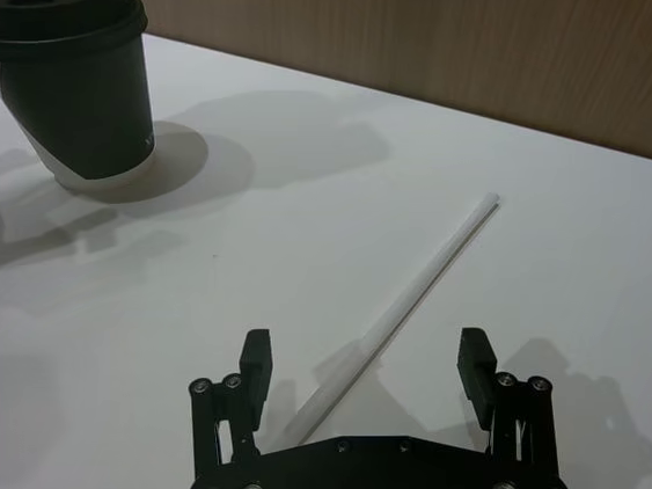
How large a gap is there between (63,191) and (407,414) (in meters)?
0.237

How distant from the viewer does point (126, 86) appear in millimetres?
244

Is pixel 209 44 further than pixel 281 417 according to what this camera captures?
Yes

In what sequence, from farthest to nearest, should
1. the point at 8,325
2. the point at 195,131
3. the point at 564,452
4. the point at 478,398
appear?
the point at 195,131
the point at 8,325
the point at 564,452
the point at 478,398

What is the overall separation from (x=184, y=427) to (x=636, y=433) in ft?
0.616

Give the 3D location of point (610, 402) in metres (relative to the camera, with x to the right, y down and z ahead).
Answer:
(0.126, 0.070, 0.195)

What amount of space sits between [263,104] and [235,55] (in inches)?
4.03

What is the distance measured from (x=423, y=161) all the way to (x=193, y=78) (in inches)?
8.53

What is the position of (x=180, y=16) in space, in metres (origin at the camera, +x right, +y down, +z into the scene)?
(-0.137, -0.215, 0.431)

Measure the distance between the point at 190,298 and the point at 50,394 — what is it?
0.070 m

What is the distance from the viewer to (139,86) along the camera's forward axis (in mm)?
256

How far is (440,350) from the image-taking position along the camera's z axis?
212 mm

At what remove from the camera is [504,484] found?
10.2 centimetres

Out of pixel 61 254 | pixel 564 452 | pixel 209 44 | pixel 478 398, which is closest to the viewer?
pixel 478 398

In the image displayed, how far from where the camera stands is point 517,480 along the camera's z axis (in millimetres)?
103

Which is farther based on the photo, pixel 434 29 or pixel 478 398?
pixel 434 29

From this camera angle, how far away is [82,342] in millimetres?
207

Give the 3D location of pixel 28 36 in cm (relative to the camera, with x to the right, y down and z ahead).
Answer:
(-13.2, -9.2, 20.4)

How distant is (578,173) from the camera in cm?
31.3

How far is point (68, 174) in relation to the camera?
0.872 ft

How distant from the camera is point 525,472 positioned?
0.104m

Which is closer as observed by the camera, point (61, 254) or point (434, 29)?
point (61, 254)
